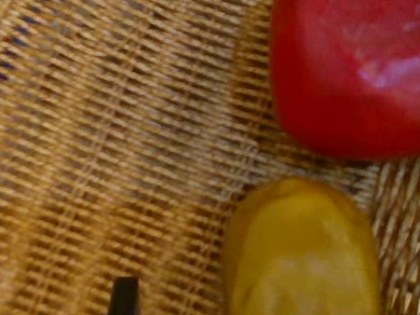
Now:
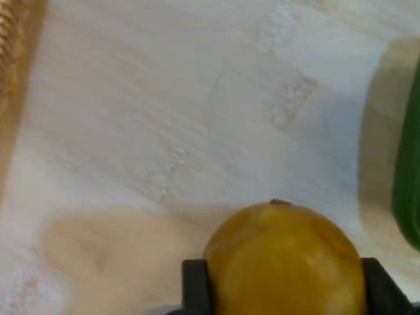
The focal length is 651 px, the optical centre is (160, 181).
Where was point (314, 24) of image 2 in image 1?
out of view
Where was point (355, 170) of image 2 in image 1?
out of view
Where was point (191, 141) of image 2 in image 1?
out of view
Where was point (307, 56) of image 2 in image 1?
out of view
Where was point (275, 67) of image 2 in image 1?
out of view
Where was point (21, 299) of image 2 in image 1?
out of view
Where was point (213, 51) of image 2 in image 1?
out of view
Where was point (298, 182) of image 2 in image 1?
out of view
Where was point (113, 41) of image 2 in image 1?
out of view
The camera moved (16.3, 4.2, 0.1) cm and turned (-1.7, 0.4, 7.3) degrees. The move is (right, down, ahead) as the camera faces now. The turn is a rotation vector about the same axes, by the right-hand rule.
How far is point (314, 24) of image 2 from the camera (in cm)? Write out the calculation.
In image 1: out of view, so can't triangulate
Depth by eye ~ 25.1 cm
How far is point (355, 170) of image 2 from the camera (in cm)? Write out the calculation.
In image 1: out of view, so can't triangulate
Depth by eye ~ 24.1 cm
